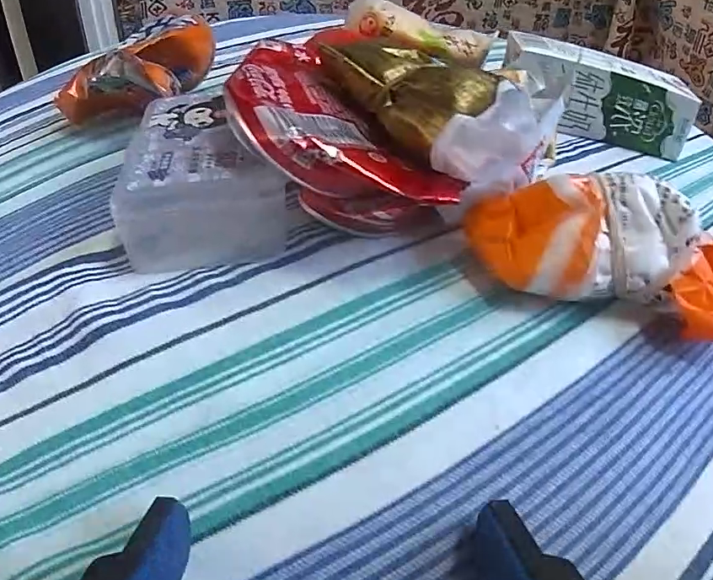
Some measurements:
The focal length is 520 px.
**Question:** Which lies at the greater depth: the surface at [447, 446] or the surface at [335, 51]?
**Answer:** surface at [335, 51]

**Question:** How far from the camera would you say the surface at [626, 446] is (inches)? A rough figure will do. Leave out the unit.
**Answer:** 5

**Question:** Along the viewing direction, how far away is the surface at [642, 556] (inches)? A rough figure will do. Leave out the unit.
**Answer:** 4

**Question:** Is the separation between the surface at [356, 399] and the camera under 3 inches? (yes/no)
**Answer:** no

**Question:** For this image, determine the depth of the surface at [49, 378]. In inches, please. A rough figure will do. Leave out the unit.
**Answer:** 5

**Question:** Estimate the camera's range to the surface at [205, 448]. In inches, please. A rough figure will do. Leave out the unit.
**Answer:** 5

